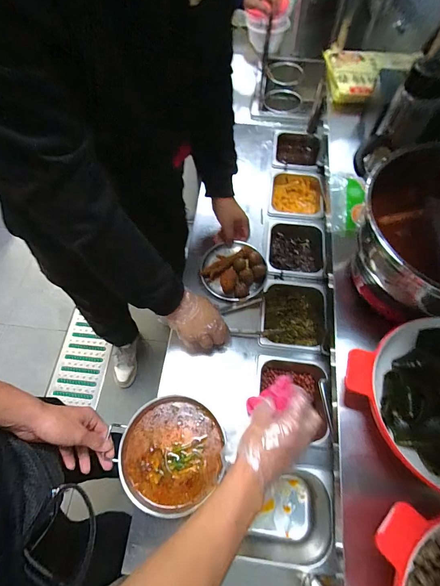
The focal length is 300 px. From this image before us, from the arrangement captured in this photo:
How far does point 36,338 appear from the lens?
57.11 inches

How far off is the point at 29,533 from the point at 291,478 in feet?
1.538

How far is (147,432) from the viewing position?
550 mm

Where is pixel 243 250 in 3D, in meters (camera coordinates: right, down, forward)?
(0.058, -0.107, 0.756)

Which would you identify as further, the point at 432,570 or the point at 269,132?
the point at 269,132

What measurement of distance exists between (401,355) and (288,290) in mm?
345

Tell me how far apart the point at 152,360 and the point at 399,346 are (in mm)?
1094

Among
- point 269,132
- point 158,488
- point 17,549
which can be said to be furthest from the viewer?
point 269,132

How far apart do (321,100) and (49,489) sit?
3.776ft

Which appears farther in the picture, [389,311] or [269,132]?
[269,132]

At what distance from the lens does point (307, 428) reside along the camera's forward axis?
424 millimetres

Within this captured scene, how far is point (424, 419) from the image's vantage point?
1.245 feet

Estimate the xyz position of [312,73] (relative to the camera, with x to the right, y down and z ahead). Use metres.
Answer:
(0.352, -0.834, 1.156)

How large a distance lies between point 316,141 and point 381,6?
59.7cm

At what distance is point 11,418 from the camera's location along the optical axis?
420mm

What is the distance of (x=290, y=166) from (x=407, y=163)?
1.768 feet

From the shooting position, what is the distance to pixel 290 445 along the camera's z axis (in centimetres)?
40.0

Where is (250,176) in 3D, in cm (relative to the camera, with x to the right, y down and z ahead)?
(9.3, -35.2, 91.8)

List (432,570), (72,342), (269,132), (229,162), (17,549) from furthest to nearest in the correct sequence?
(72,342), (269,132), (229,162), (17,549), (432,570)

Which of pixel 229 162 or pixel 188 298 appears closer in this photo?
pixel 188 298

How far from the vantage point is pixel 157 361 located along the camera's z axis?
1.356 m

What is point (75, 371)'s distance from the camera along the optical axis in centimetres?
137.2

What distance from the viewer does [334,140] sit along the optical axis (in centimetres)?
96.6
